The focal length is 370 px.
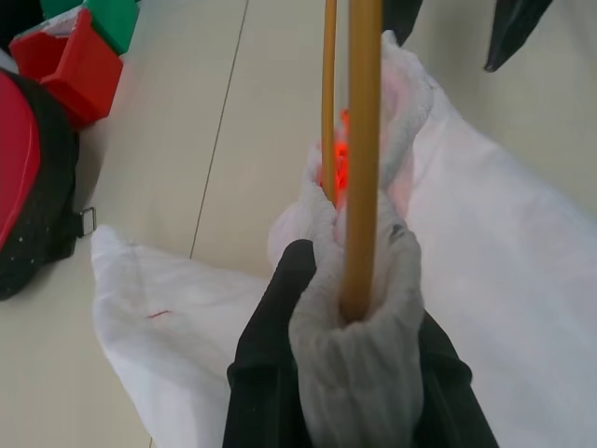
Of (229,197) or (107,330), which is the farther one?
(229,197)

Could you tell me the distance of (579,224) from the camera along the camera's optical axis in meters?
0.201

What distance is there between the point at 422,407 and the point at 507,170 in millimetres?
208

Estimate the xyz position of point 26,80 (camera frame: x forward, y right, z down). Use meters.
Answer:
(0.388, -0.289, -0.154)

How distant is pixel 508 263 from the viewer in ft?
0.674

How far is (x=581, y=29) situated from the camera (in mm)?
265

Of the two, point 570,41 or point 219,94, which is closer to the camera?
point 570,41

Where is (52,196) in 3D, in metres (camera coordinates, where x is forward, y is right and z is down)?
(0.366, -0.247, -0.029)

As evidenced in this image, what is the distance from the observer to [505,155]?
0.762 ft

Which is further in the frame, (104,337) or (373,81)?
(104,337)

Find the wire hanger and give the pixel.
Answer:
[361, 159]

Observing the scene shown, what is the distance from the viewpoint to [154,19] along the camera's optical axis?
0.550 m

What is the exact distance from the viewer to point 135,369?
213mm

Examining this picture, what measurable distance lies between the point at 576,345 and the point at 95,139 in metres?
0.525

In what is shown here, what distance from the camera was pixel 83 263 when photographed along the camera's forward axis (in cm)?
37.7

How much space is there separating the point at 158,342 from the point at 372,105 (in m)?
0.210

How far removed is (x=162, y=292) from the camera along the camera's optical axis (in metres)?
0.257

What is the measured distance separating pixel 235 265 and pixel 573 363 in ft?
0.742
